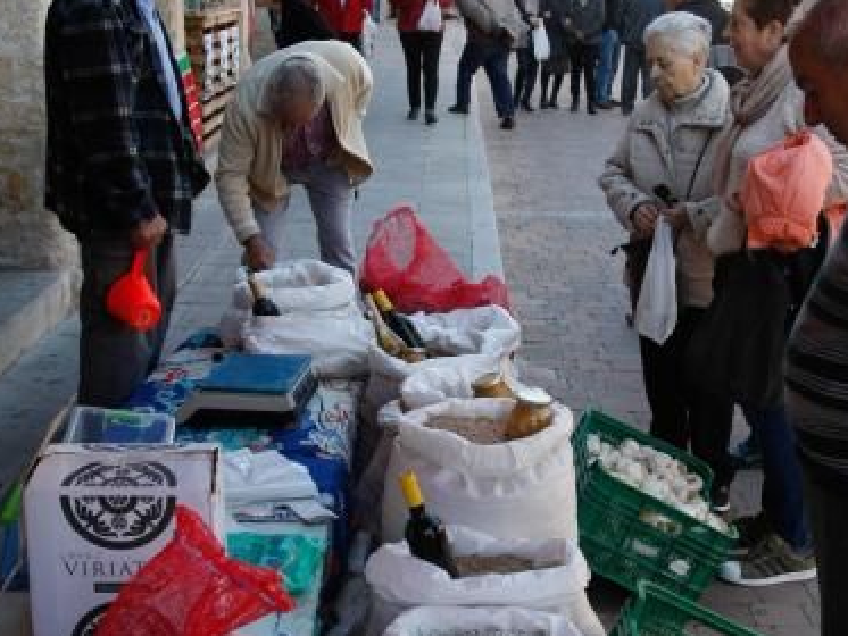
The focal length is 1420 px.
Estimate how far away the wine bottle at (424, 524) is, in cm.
337.7
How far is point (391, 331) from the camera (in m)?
4.781
